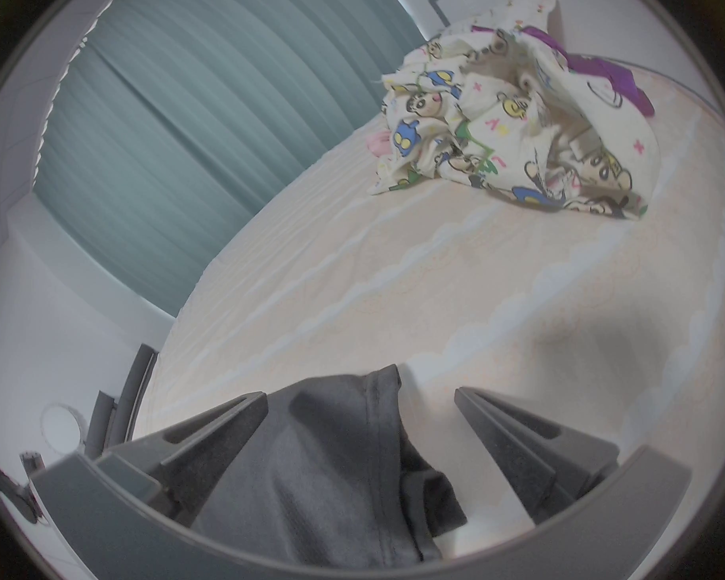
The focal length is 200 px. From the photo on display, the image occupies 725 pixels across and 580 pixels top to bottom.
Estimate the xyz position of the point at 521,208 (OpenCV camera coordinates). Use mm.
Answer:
(114, -58, 119)

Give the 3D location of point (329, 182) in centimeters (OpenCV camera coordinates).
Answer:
(-7.6, -25.5, 44.9)

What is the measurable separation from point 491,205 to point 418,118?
111 mm

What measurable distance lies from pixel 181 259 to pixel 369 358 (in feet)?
6.934

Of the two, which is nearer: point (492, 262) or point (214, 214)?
point (492, 262)

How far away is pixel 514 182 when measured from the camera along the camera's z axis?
4.06 inches

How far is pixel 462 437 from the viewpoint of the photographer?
0.240 ft

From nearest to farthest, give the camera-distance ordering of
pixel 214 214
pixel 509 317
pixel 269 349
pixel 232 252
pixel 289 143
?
1. pixel 509 317
2. pixel 269 349
3. pixel 232 252
4. pixel 289 143
5. pixel 214 214

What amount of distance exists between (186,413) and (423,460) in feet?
1.221

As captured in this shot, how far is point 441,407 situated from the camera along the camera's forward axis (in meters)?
0.086

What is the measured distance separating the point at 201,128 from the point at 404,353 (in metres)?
1.665

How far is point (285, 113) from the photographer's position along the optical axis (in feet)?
3.155

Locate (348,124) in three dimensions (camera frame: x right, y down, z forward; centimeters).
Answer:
(-8.3, -104.0, 108.0)

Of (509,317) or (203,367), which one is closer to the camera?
(509,317)

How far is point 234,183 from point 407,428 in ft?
5.320

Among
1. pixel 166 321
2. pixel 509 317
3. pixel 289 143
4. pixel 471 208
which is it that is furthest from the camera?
pixel 166 321

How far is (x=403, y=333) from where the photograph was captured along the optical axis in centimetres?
12.2

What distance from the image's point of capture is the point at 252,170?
114.7cm

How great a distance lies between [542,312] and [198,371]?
1.463 ft

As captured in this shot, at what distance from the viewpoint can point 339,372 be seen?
13.0 cm

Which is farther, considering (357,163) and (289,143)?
(289,143)

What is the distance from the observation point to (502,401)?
6.8 centimetres

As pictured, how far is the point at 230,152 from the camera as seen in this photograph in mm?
1032
